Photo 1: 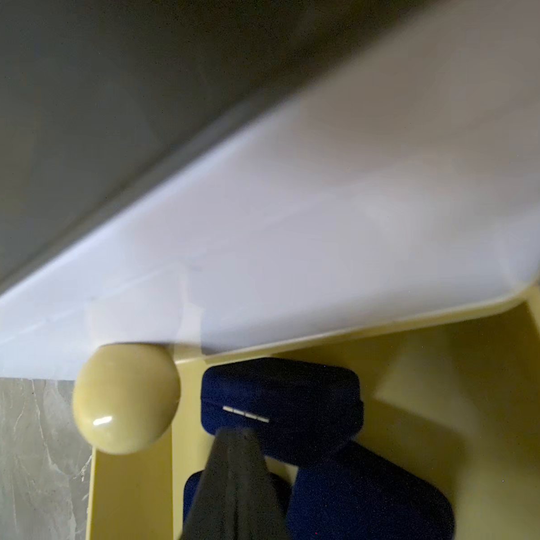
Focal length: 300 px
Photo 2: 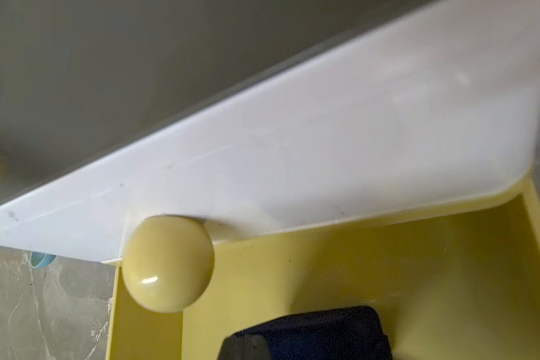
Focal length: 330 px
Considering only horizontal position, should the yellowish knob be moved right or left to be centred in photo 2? right
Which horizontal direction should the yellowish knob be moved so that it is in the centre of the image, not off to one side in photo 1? right
